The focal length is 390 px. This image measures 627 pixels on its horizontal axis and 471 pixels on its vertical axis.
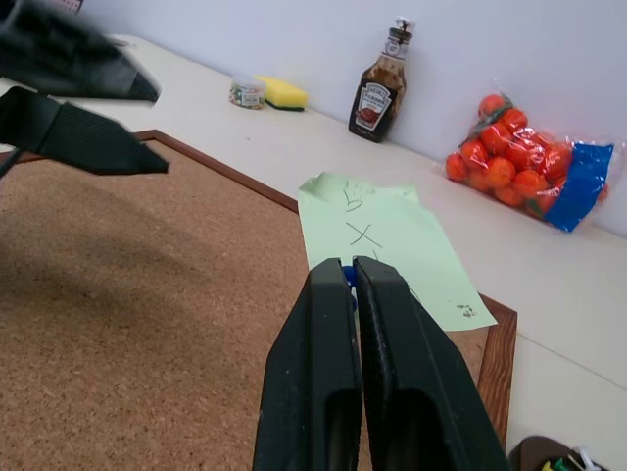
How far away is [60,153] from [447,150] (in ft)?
2.08

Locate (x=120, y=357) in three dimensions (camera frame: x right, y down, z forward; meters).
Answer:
(-0.088, 0.058, 0.181)

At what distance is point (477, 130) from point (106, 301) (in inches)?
22.58

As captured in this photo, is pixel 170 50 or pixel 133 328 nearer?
pixel 133 328

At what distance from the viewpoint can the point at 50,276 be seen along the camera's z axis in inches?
8.32

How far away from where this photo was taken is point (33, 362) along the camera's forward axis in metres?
0.17

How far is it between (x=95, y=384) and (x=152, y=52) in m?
0.87

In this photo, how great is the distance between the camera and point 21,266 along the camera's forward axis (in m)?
0.21

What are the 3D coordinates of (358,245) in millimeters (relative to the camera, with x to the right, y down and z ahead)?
(17, 4, 134)

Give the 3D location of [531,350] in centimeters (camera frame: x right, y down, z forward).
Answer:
(16.7, 8.6, 28.5)

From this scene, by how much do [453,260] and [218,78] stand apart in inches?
30.50

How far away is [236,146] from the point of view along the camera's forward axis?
488 mm

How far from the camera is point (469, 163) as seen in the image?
0.59 m

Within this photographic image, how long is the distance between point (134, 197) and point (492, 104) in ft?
1.78

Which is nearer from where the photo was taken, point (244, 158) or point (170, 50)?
point (244, 158)

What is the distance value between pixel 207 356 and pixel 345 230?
4.12 inches

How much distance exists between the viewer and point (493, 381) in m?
0.23

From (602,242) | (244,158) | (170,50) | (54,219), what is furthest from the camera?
(170,50)

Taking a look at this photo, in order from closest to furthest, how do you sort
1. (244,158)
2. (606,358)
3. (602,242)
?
(606,358) → (244,158) → (602,242)

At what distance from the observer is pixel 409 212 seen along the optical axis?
0.506 ft

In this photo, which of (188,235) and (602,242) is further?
(602,242)

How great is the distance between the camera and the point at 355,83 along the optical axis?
723 millimetres

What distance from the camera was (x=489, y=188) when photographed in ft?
1.91
